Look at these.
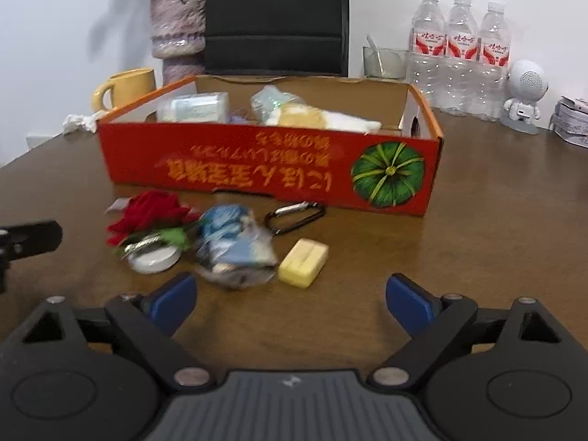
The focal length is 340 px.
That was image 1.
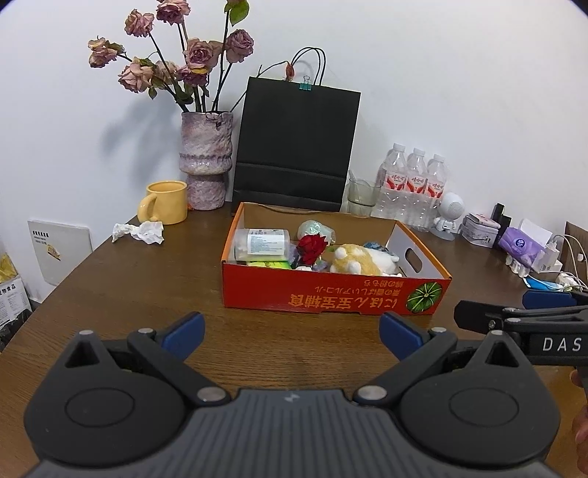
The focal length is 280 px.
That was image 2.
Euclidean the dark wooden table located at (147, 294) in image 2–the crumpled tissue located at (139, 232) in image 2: 17.9 cm
